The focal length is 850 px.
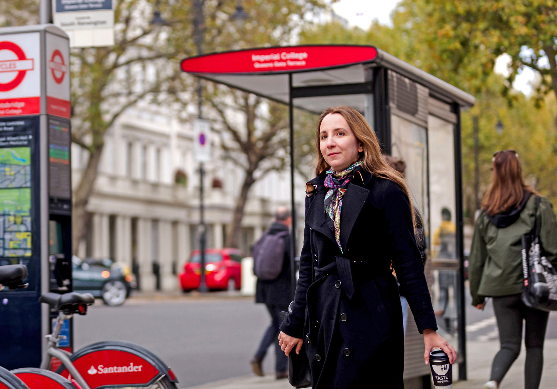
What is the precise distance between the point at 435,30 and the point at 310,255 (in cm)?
1360

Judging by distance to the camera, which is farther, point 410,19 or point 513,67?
point 410,19

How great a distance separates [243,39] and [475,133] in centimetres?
1541

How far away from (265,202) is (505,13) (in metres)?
45.4

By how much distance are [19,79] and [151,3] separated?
22771 mm

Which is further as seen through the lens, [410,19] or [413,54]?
[410,19]

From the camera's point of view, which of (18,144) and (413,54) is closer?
(18,144)

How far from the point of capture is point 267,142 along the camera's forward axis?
3609cm

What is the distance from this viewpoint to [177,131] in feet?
176

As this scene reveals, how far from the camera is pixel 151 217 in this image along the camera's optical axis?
49.1 metres

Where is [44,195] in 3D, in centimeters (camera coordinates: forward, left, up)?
(582, 160, -1)

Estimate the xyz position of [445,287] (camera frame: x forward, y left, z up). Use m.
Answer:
(8.23, -1.61, -0.90)

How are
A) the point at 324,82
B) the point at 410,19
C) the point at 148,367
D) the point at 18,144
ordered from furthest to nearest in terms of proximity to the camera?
1. the point at 410,19
2. the point at 324,82
3. the point at 18,144
4. the point at 148,367

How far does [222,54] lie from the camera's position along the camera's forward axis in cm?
738

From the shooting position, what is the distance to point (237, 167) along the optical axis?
58.6 meters

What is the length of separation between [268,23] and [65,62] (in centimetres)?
2224

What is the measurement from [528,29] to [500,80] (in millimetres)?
33560

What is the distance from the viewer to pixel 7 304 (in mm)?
5727

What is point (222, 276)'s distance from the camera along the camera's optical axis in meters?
32.4

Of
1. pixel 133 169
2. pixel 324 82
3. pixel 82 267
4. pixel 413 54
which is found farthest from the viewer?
pixel 133 169

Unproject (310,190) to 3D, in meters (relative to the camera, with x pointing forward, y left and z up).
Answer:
(3.65, -0.14, 0.02)

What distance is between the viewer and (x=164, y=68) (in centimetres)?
3078

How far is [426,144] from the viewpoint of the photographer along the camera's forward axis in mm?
7863
